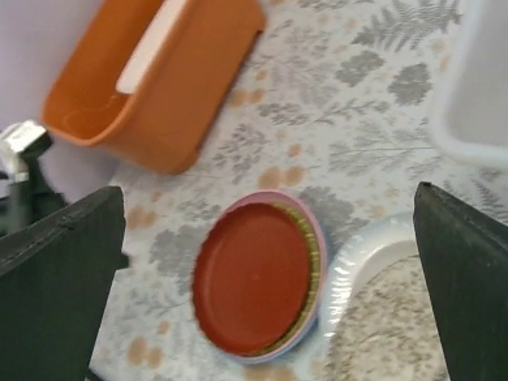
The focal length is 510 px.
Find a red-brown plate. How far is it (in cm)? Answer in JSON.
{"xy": [252, 277], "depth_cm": 61.1}
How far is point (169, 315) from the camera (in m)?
0.707
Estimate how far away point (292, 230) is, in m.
0.600
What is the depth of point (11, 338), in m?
0.084
